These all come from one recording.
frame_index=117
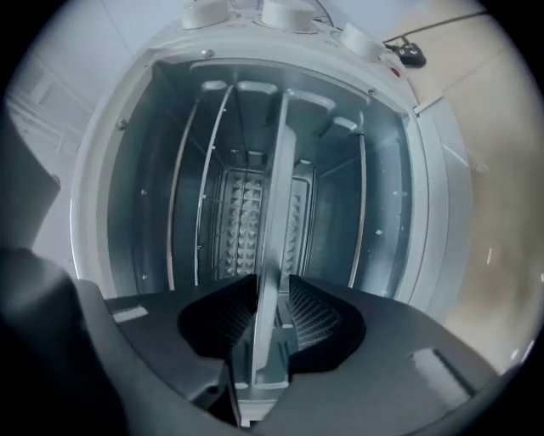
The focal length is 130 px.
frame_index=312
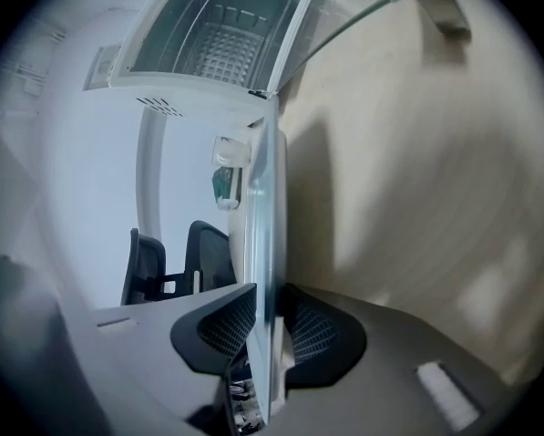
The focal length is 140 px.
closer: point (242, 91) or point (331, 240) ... Point (331, 240)
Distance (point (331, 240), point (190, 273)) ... 14 inches
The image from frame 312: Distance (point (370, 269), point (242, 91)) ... 10 inches
